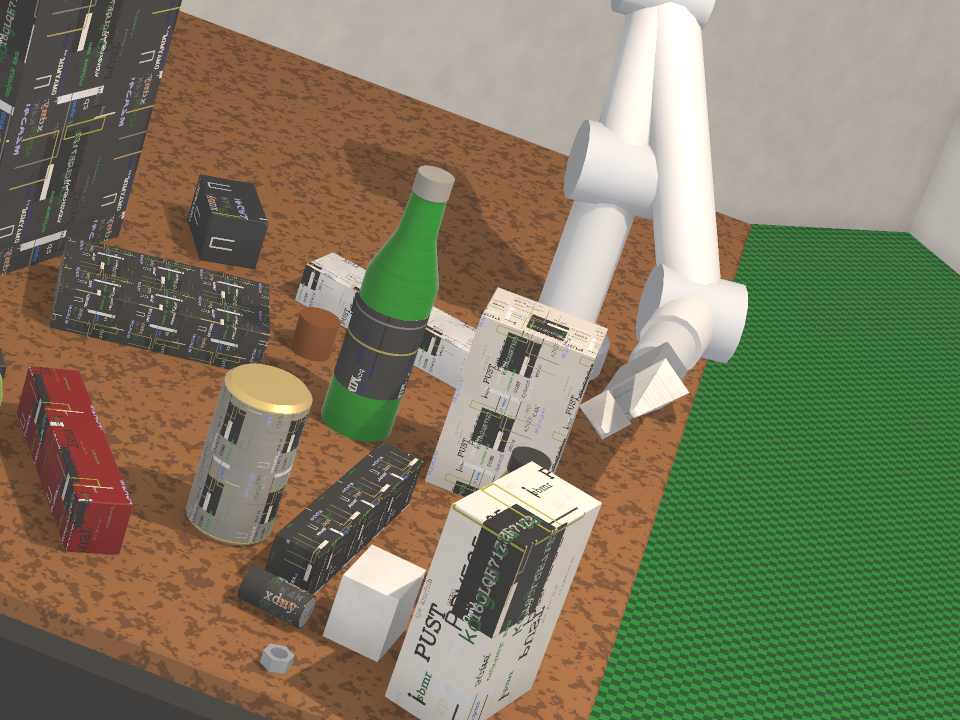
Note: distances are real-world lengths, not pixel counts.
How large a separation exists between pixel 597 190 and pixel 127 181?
0.412 meters

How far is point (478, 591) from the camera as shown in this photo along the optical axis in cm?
171.4

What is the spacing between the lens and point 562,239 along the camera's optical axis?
2.277m

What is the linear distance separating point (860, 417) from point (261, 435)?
304.9 centimetres

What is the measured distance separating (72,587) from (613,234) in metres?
0.674

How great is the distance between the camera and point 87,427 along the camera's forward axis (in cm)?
188.8

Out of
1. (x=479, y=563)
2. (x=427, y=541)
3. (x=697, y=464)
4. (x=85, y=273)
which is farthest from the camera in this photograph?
(x=697, y=464)

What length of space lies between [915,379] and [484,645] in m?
3.392

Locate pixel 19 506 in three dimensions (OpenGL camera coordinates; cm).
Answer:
(-33.2, -10.6, -184.9)

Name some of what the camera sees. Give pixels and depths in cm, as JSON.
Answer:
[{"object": "cylinder", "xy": [315, 334], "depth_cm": 217.7}]

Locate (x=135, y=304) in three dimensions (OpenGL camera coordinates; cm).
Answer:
(-28.1, 4.5, -209.3)

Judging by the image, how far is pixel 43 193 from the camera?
2.146m

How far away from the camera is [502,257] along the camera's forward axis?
2501 millimetres

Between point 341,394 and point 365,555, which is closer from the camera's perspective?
point 365,555

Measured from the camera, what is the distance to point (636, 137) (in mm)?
2224

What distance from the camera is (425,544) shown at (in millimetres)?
1976

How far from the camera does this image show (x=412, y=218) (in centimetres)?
201.9
